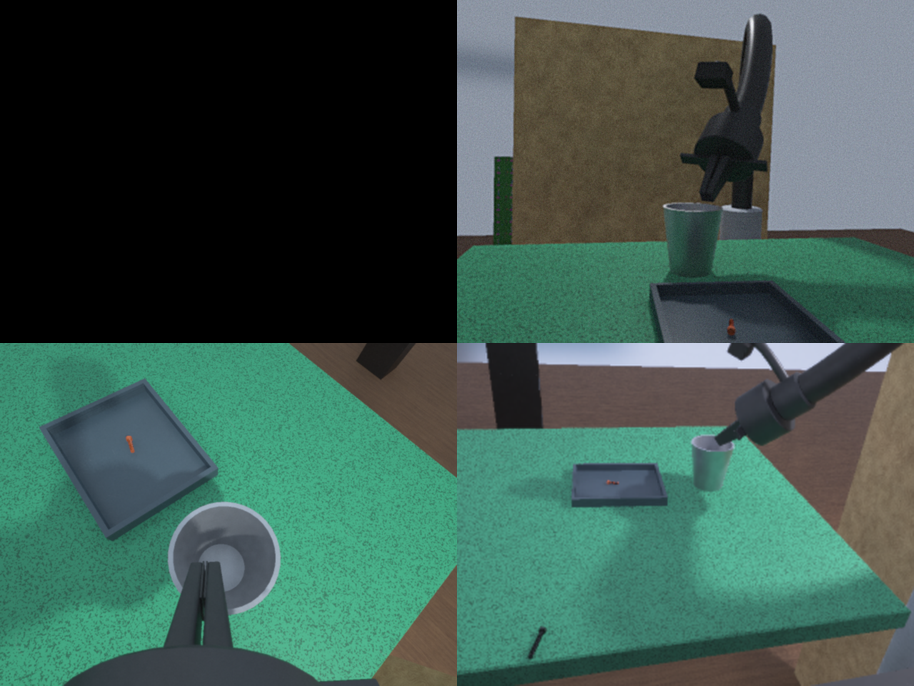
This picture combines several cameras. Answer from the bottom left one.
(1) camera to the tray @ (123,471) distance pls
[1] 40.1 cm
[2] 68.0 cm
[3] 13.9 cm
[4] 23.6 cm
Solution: [4]
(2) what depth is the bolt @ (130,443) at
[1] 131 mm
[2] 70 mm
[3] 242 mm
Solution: [3]
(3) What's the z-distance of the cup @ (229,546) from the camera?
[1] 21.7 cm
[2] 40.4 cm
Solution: [1]
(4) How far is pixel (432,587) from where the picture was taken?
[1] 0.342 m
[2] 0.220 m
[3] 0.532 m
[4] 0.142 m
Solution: [2]
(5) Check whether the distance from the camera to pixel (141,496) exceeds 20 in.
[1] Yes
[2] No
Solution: [2]
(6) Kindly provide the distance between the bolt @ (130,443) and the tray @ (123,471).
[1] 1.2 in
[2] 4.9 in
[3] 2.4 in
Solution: [1]
